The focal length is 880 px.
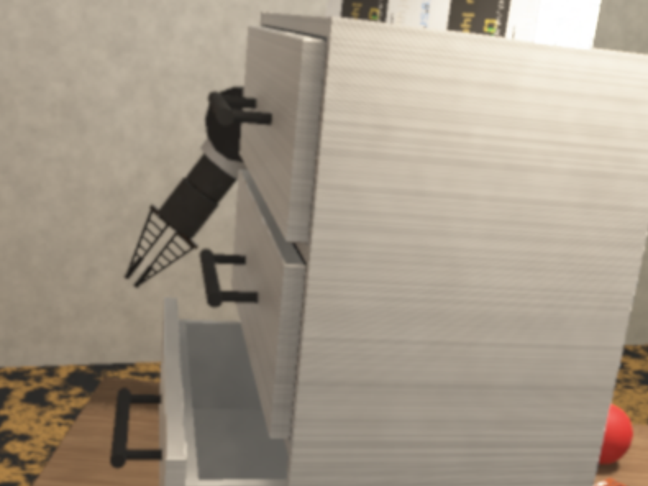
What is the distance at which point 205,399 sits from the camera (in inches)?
32.67

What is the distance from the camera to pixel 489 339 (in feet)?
1.685

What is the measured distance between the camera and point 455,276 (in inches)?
19.68

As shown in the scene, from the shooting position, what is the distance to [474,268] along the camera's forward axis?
501 mm

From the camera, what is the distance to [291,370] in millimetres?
512

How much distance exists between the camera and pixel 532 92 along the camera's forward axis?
0.481 m
